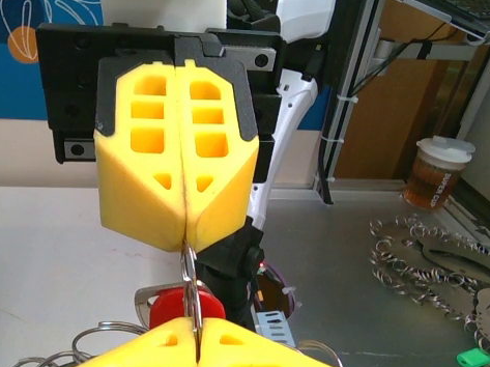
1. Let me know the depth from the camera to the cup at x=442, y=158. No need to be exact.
approximately 0.75 metres
